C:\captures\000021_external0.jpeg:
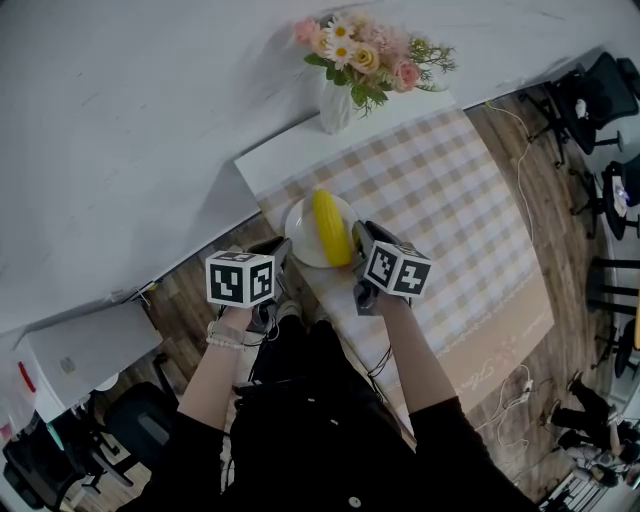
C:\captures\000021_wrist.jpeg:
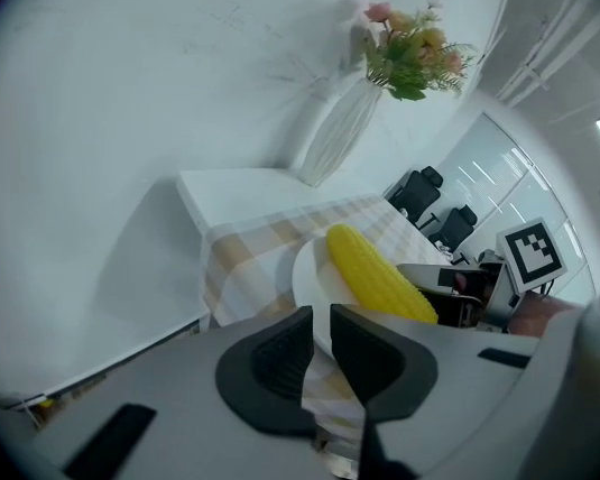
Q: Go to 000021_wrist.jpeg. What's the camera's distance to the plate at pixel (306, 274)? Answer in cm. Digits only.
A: 16.1
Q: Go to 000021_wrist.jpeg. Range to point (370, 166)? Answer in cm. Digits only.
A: 70.2
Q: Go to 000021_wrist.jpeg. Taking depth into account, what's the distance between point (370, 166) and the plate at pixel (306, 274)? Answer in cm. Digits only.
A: 73.3
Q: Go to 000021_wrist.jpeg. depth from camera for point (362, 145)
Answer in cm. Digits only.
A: 49.2
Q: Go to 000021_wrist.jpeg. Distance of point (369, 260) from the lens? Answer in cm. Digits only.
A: 16.3
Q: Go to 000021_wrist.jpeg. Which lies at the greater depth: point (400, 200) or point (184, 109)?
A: point (400, 200)
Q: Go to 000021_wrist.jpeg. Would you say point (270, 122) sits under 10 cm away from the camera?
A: No.
